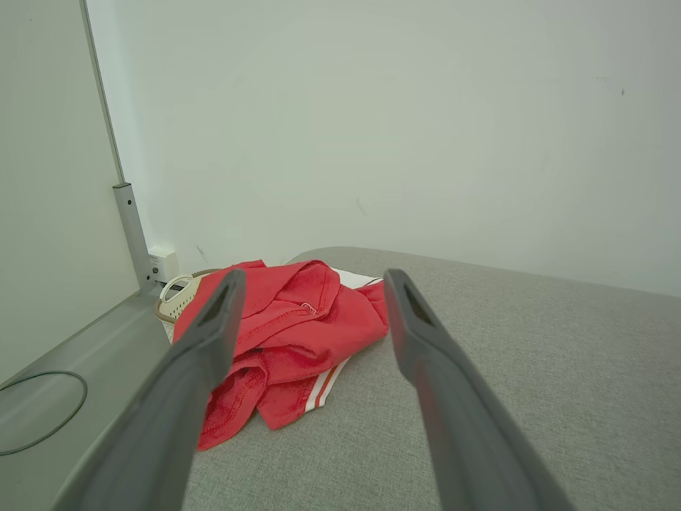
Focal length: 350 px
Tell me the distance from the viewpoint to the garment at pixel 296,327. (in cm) From the viewpoint of this photo, the garment at pixel 296,327 is 28.0 centimeters away.
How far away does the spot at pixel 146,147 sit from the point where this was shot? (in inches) The spot at pixel 146,147 is at a depth of 31.4 inches.
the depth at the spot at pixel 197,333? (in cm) The camera sees the spot at pixel 197,333 at a depth of 7.8 centimeters.
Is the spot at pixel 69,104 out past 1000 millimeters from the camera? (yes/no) no
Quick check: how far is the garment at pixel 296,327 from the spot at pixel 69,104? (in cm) As the crow flies, the garment at pixel 296,327 to the spot at pixel 69,104 is 72.2 centimeters.
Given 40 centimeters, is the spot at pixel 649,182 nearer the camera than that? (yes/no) no
